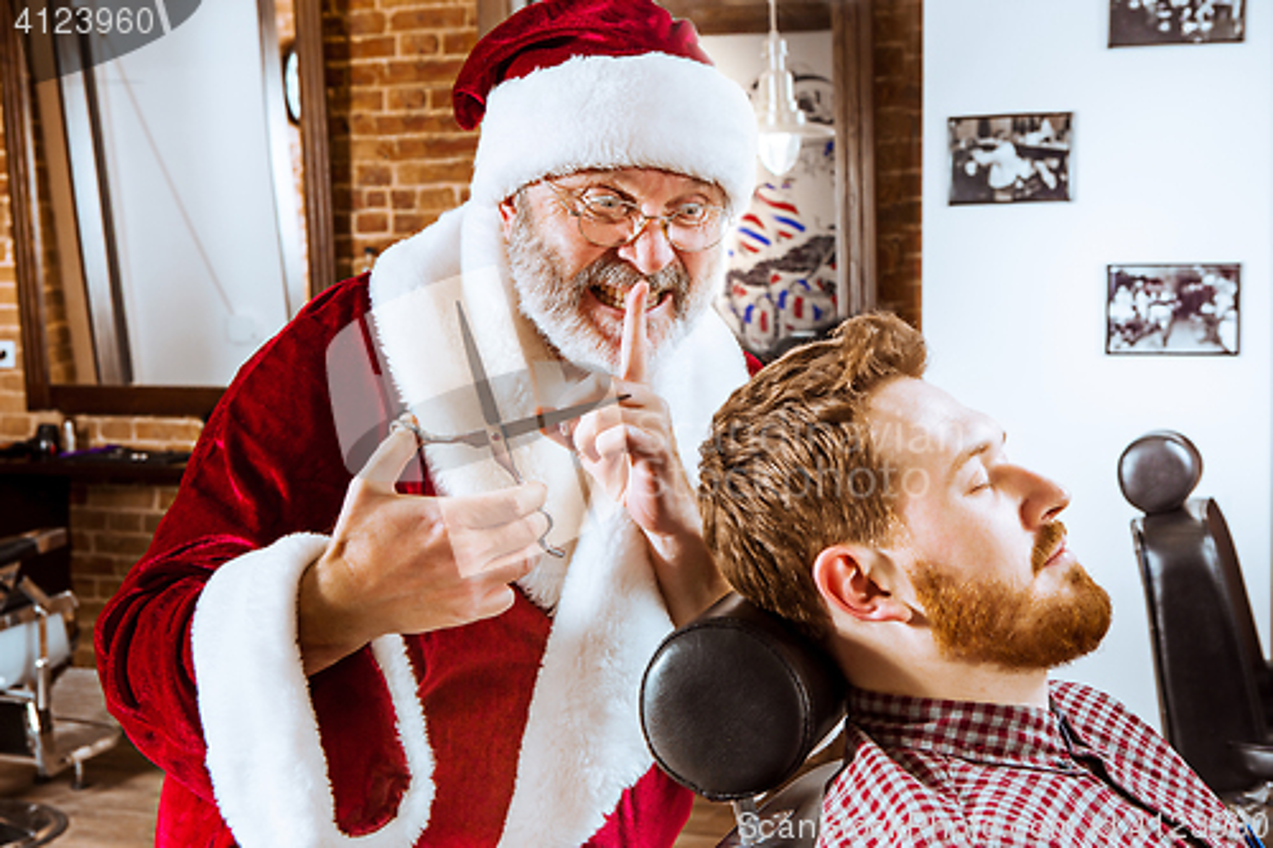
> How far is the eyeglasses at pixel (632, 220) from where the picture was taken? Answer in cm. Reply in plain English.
The range from the camera to the eyeglasses at pixel (632, 220) is 104 cm.
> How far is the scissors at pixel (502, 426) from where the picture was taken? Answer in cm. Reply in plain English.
The range from the camera to the scissors at pixel (502, 426) is 106 cm.
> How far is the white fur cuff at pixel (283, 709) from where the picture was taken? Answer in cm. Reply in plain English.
The range from the camera to the white fur cuff at pixel (283, 709) is 98 cm.
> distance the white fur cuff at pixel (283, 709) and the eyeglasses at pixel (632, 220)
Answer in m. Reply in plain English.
The Euclidean distance from the white fur cuff at pixel (283, 709) to the eyeglasses at pixel (632, 220) measures 0.40 m.
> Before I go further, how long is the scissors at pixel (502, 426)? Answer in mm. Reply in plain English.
Measured end to end, the scissors at pixel (502, 426) is approximately 189 mm.
